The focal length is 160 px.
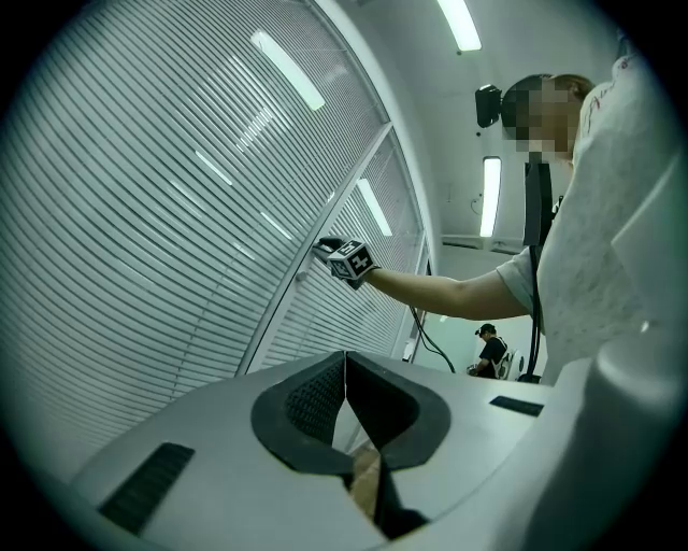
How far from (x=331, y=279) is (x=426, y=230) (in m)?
1.47

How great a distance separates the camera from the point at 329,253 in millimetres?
445

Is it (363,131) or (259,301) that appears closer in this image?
(259,301)

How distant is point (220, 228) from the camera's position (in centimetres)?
32.5

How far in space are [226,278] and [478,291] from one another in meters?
0.59

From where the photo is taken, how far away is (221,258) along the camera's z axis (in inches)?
13.27

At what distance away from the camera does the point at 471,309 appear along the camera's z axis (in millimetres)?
308

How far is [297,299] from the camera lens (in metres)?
0.52

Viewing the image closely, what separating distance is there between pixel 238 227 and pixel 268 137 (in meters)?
0.29

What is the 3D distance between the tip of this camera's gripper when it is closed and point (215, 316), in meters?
0.40

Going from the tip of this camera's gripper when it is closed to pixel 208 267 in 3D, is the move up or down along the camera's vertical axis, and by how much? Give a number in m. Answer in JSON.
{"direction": "up", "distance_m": 0.073}

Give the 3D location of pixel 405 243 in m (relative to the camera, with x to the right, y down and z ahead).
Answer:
(0.494, -0.260, 1.259)

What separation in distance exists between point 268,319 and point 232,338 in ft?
0.37

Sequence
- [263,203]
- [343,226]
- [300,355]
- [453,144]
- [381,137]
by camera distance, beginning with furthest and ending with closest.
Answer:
1. [453,144]
2. [381,137]
3. [343,226]
4. [300,355]
5. [263,203]

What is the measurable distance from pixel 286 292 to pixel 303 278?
68mm

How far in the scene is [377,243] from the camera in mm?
894

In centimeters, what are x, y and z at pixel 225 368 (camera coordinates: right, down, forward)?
(-32.7, 25.4, 34.8)

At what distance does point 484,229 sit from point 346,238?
2273 mm

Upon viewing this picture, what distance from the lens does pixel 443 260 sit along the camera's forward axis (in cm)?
295.1

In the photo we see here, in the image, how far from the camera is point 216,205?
1.006 feet

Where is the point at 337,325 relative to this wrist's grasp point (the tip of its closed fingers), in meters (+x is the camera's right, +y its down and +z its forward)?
(-0.042, 0.163, 0.576)

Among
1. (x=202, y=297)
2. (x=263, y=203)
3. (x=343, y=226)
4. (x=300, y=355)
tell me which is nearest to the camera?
(x=202, y=297)

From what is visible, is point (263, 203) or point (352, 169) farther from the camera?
point (352, 169)

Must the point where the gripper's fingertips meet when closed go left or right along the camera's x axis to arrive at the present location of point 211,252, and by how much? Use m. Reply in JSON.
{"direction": "left", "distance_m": 0.320}

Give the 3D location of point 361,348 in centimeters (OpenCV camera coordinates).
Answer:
(9.5, 40.9, 86.8)

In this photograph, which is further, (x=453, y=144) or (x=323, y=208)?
(x=453, y=144)

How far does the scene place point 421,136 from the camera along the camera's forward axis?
145.1 centimetres
